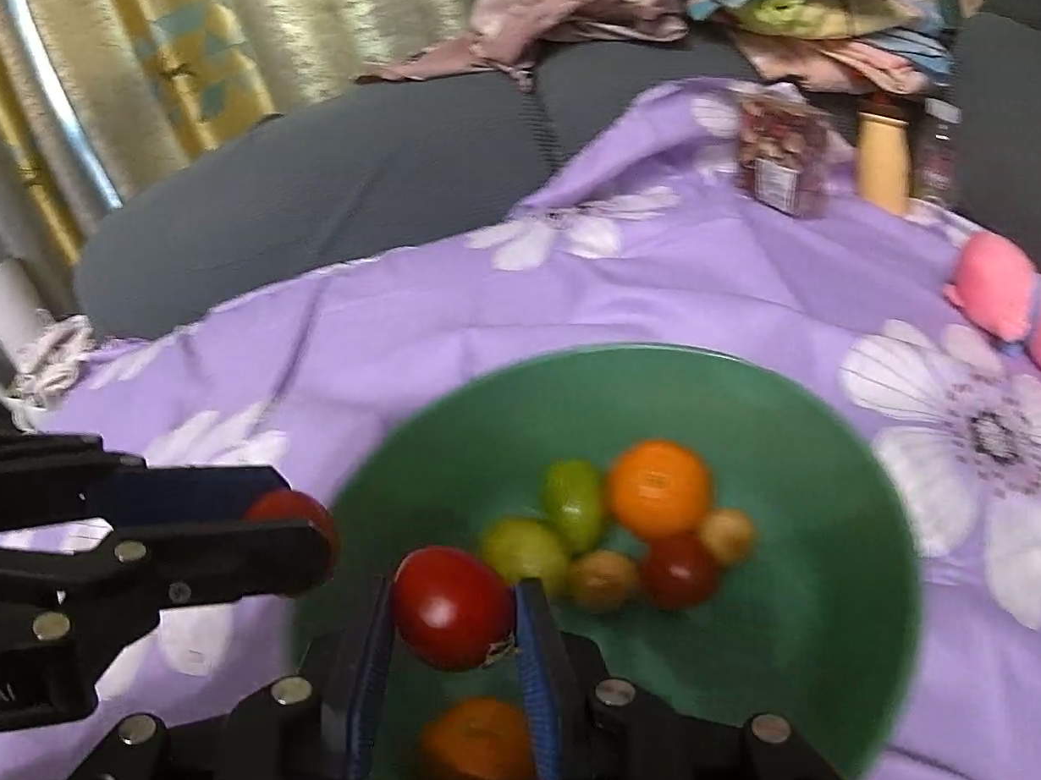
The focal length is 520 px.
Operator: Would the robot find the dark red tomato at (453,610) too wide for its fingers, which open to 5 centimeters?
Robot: No.
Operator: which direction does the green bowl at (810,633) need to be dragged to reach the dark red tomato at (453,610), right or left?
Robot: Left.
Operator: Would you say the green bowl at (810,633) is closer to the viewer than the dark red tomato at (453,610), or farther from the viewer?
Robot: Farther.
